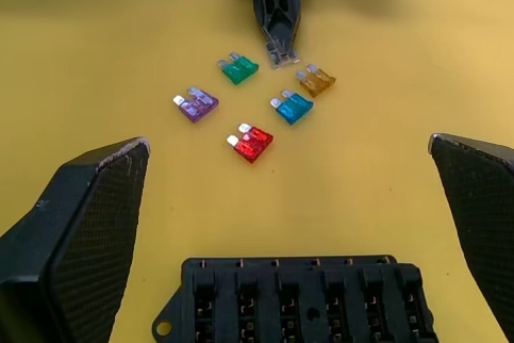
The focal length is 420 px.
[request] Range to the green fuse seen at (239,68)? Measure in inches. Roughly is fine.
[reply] Depth: 9in.
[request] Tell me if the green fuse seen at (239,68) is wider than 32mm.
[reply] No
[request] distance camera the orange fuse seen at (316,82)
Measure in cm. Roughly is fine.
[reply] That's 23cm.
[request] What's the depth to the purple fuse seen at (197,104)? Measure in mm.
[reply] About 222mm.
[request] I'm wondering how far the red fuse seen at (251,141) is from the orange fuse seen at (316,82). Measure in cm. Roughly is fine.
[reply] 5cm or so.
